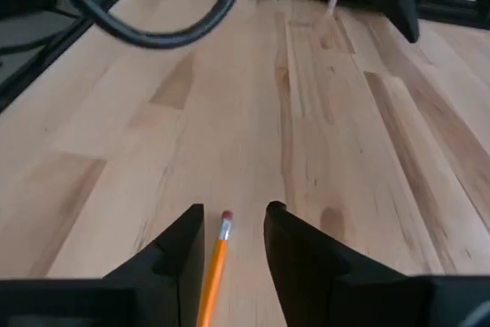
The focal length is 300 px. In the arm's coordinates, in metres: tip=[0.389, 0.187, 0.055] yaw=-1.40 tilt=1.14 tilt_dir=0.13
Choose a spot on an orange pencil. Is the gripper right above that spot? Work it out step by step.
Orange pencil: pixel (209, 296)
Going straight down, the gripper lands at: (221, 285)
Gap right in the picture ≈ -0.007 m
Gap up in the picture ≈ -0.007 m
Picture right, in the arm's axes = (cos(yaw), sin(yaw)) = (cos(-1.40), sin(-1.40)) = (0.170, -0.985)
Picture up, in the arm's axes = (-sin(yaw), cos(yaw)) = (0.985, 0.170)
Move = gap right × picture right + gap up × picture up = -0.007 × (0.170, -0.985) + (-0.007) × (0.985, 0.170) = (-0.008, 0.006) m
Target = tip + move = (0.389, 0.187) + (-0.008, 0.006) = (0.381, 0.193) m
Length of the move = √((-0.008)² + 0.006²) = 0.010 m
Lined up (within 0.02 m)? 0.010 < 0.02, so yes
